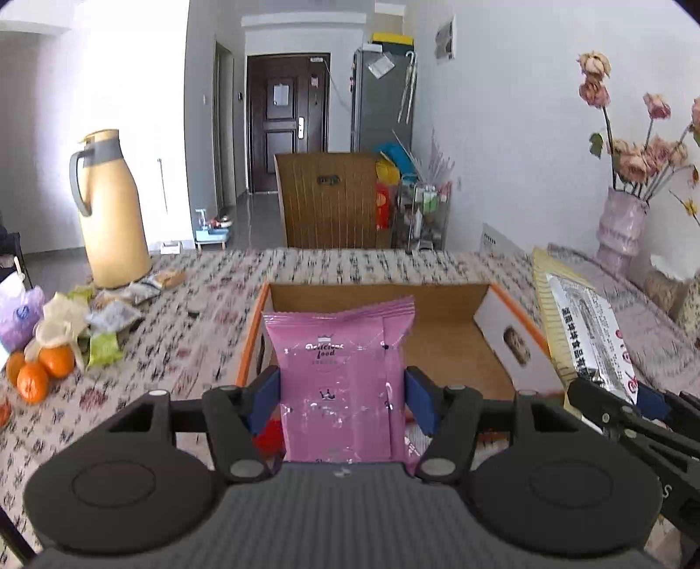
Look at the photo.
Input: nearer the camera? the spot at pixel (399, 47) or the yellow thermos jug near (114, 210)
Reply in plain English.
Output: The yellow thermos jug near (114, 210) is closest.
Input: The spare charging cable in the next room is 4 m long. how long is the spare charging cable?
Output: 4 m
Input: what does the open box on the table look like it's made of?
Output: It looks like cardboard.
Input: Depth ordering question: the pink snack packet near (339, 372) in front of the open cardboard box near (455, 337) relative to the camera? Write 1 for yes and 0 for no.
Output: 1
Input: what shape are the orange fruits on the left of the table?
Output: They're round.
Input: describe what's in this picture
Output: Two black robot grippers with blue pads hold a pink packet over a patterned table with an open box, a jug, fruit and a vase of flowers, with a dark door in the background.
Input: What's the depth to the spot at pixel (306, 140), in m? Reply in plain English.
Output: Somewhere near 4.33 meters.
